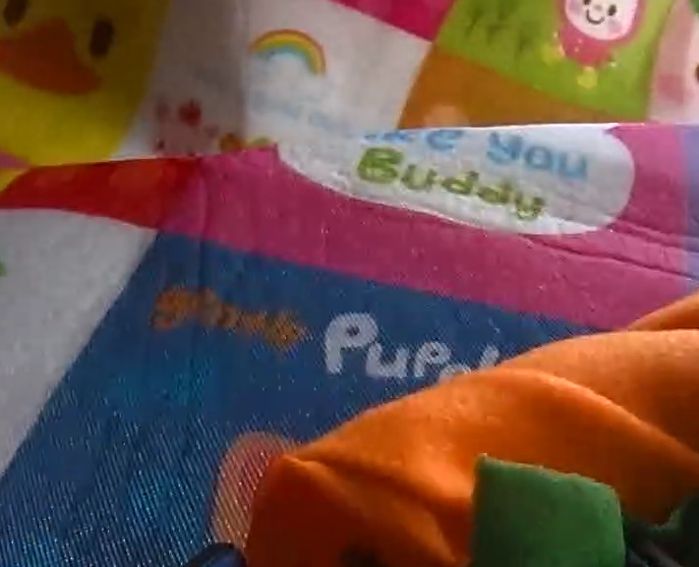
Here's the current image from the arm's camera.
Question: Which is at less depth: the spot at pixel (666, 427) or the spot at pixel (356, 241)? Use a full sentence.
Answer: For the spot at pixel (666, 427) versus the spot at pixel (356, 241), closer to the camera is the spot at pixel (666, 427).

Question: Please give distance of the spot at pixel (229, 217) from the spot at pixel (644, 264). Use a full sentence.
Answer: The actual distance between the spot at pixel (229, 217) and the spot at pixel (644, 264) is close to 15.6 cm.

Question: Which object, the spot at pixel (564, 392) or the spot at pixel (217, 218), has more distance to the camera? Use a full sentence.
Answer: Of the spot at pixel (564, 392) and the spot at pixel (217, 218), the more distant from the viewpoint is the spot at pixel (217, 218).

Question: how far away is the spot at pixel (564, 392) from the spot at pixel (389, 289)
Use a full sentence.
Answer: Measured point to point, the spot at pixel (389, 289) and the spot at pixel (564, 392) are 11.0 cm apart.

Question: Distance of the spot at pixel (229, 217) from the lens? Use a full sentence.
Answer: The range from the camera to the spot at pixel (229, 217) is 27.3 cm.

